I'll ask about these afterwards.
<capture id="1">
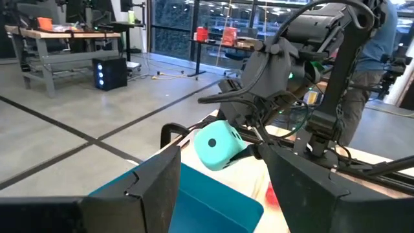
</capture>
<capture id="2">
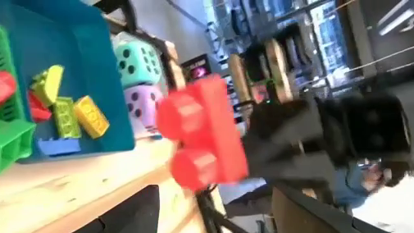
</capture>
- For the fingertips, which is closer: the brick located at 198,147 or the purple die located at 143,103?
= brick
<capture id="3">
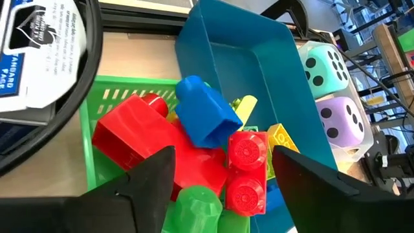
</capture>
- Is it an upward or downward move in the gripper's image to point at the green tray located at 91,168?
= down
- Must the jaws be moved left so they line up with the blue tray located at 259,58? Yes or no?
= no
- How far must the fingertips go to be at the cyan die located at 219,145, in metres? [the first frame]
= 0.294
